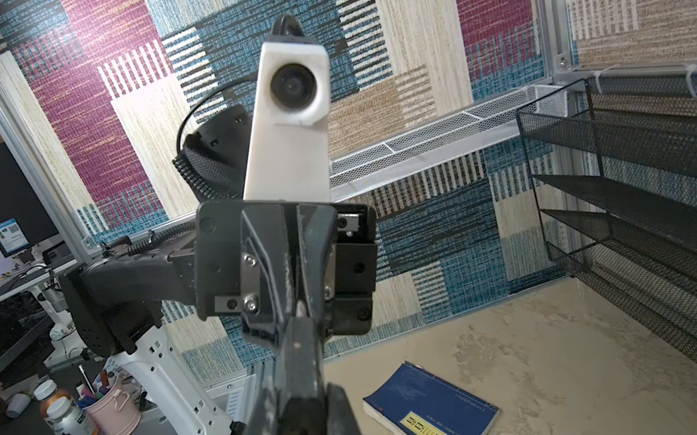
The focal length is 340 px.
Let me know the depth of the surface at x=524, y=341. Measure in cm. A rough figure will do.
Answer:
About 70 cm
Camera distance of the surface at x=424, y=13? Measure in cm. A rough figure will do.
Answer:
About 66 cm
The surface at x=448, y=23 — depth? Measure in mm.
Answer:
About 675 mm
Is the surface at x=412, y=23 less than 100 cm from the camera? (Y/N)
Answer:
Y
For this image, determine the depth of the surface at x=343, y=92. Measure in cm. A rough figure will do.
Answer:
About 68 cm
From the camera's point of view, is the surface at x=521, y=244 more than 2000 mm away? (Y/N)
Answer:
N
